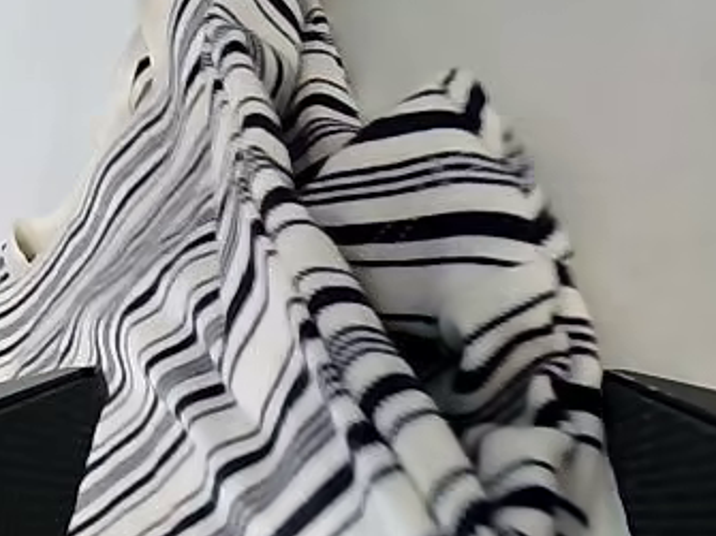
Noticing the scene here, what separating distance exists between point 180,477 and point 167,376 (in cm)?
2.9

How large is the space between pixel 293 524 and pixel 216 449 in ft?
0.117

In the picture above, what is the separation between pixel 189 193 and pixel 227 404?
0.073 m

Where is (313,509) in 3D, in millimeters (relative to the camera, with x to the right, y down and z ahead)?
(-9, 48, 123)

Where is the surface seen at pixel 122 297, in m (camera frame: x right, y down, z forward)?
(-0.079, 0.010, 0.220)

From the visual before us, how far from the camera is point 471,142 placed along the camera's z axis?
0.129 m

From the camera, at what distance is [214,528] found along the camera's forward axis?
153 millimetres

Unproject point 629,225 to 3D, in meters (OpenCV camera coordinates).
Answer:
(0.046, -0.007, 0.111)

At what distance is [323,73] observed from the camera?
0.184 meters

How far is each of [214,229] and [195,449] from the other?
2.28 inches

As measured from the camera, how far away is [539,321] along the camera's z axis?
105 millimetres

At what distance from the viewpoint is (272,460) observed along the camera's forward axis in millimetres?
136

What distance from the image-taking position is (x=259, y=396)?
14.1cm

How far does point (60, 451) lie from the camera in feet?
0.278

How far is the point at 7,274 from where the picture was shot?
12.16 inches

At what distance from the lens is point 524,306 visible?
108mm

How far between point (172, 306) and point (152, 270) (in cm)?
2.2
